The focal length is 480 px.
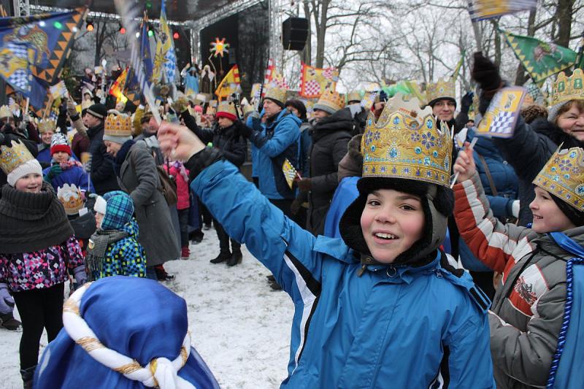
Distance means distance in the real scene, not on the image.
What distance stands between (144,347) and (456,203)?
170 centimetres

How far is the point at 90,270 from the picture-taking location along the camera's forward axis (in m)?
3.98

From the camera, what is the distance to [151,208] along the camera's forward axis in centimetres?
530

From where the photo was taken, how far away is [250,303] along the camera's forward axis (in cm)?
521

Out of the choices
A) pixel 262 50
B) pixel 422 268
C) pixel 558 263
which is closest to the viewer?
pixel 422 268

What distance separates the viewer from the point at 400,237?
5.19 ft

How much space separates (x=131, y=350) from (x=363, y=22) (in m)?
29.6

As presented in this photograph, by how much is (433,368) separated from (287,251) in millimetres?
608

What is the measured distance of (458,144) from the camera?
4.28 m

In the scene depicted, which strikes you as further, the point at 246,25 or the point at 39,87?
the point at 246,25

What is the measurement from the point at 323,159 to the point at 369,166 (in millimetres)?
3120

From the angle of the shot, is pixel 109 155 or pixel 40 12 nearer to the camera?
pixel 109 155

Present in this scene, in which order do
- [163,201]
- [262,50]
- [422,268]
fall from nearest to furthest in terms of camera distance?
[422,268], [163,201], [262,50]

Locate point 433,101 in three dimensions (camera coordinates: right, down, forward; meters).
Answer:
(1.47, -0.96, 4.91)

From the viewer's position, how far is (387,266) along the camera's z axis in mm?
1607

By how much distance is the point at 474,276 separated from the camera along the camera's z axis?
3957 mm

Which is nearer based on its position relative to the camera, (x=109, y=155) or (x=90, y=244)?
(x=90, y=244)

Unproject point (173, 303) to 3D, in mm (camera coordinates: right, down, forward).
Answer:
(-357, 330, 1432)

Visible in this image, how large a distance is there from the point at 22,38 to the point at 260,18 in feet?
49.2

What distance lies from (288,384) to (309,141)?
481cm

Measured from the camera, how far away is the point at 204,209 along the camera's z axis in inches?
331

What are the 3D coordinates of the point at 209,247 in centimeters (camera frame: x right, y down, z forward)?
(-129, 84, 746)

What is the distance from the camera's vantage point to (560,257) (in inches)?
76.7
